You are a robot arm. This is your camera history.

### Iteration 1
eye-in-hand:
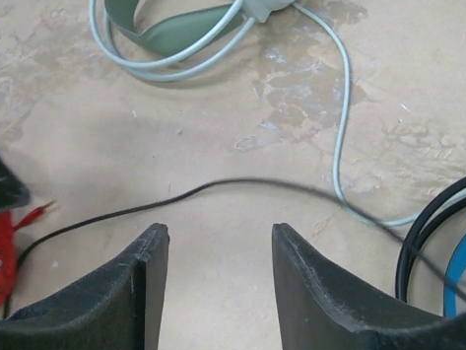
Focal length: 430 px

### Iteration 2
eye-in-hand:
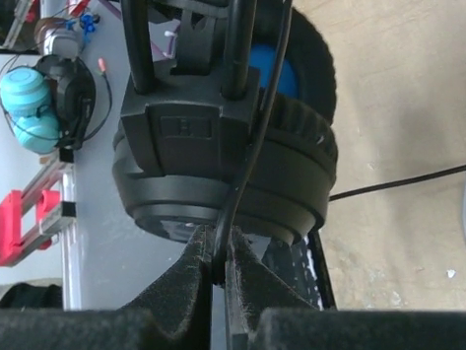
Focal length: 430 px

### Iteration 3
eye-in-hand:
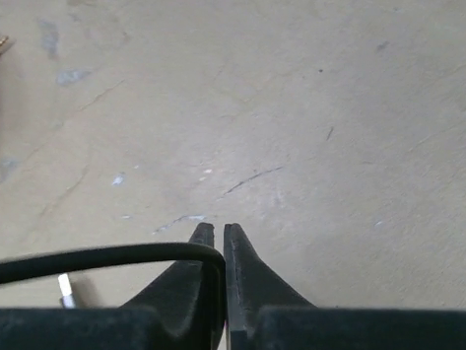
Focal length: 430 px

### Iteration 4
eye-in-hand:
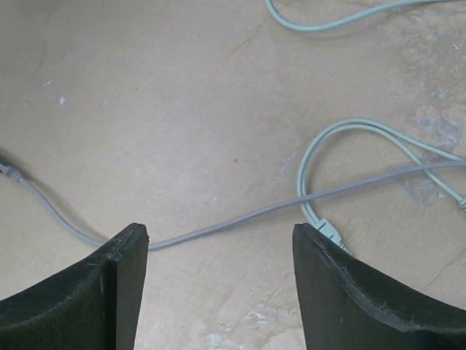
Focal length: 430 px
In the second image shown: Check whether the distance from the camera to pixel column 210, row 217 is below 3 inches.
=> no
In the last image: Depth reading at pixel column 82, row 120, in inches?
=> Its depth is about 13.2 inches.
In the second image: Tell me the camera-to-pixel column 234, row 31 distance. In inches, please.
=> It's about 5.1 inches away.
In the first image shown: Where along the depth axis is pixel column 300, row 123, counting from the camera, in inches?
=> Looks like 14.1 inches.
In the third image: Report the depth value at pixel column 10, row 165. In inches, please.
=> Maybe 10.6 inches.
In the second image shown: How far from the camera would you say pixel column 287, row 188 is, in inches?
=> Close to 6.7 inches.
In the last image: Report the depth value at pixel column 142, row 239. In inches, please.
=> 5.4 inches or so.
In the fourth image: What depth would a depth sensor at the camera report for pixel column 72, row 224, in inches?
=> 12.7 inches from the camera.
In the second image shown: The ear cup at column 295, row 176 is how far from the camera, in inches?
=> It's roughly 6.8 inches from the lens.
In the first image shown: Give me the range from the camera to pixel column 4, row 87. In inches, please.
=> That's 17.8 inches.
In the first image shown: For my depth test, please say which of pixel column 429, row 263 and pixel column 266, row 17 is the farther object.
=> Pixel column 266, row 17 is further.
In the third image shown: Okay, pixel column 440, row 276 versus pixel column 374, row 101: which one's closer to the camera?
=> Pixel column 440, row 276 sits closer.
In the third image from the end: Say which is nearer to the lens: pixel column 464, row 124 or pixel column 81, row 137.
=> The nearer one is pixel column 464, row 124.
